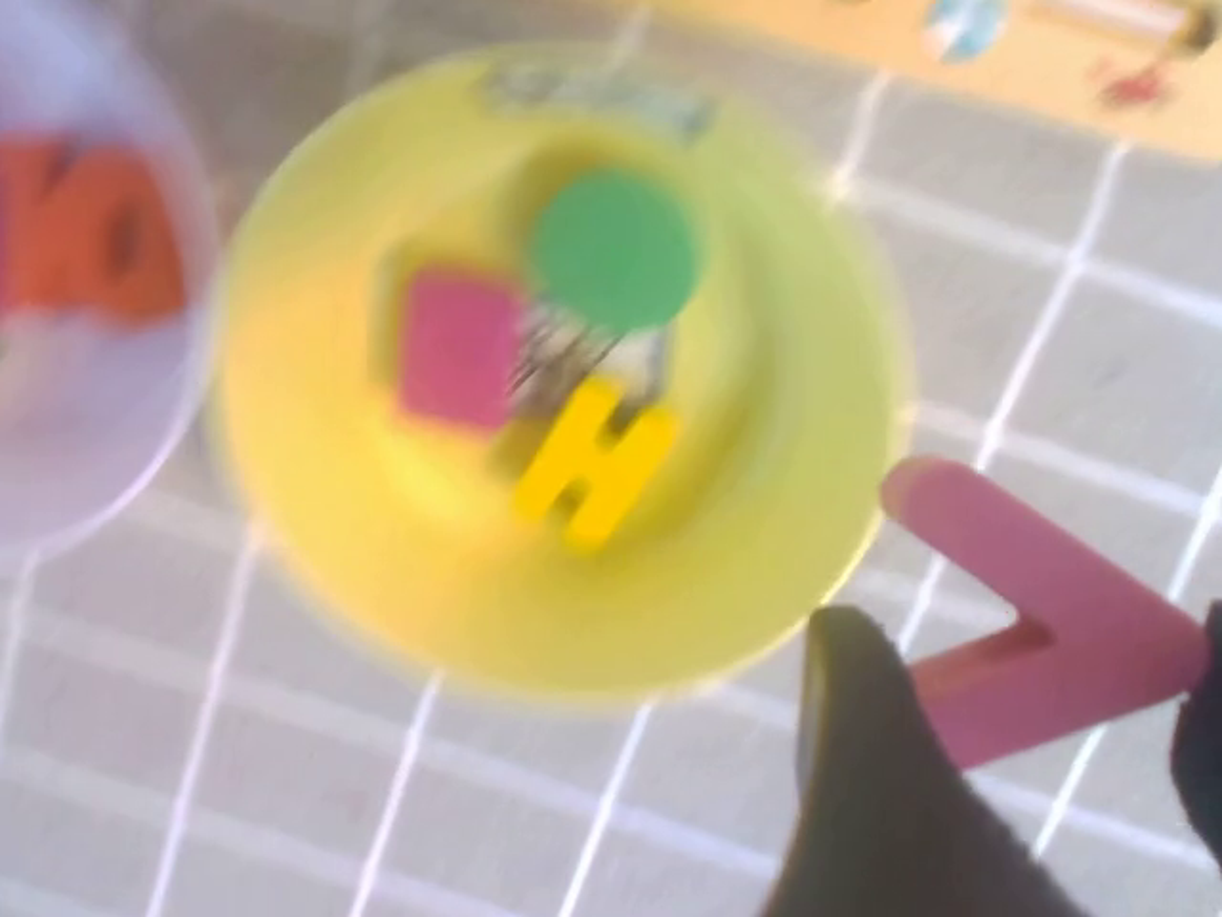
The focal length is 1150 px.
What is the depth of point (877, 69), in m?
0.22
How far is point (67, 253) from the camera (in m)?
0.24
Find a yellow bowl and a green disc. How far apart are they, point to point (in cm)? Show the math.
Yellow bowl: pixel (384, 507), depth ≈ 24.3 cm
Green disc: pixel (613, 239), depth ≈ 22.6 cm
Offset across the image ≈ 7.2 cm
Depth offset = 24.3 − 22.6 = 1.7 cm
Distance = √(offset across the image² + depth offset²) = √(7.2² + 1.7²) = 7.4 cm
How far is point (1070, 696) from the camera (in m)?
0.12
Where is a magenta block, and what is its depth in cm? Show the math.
Position in the image: (461, 314)
Edge pixels: (446, 421), (470, 272)
Size in pixels = √((470 − 446)² + (421 − 272)²) = 151 px
True size ≈ 3.1 cm
Depth = focal length × true size ÷ size in pixels = 1150 × 3.1 ÷ 151 = 23.6 cm
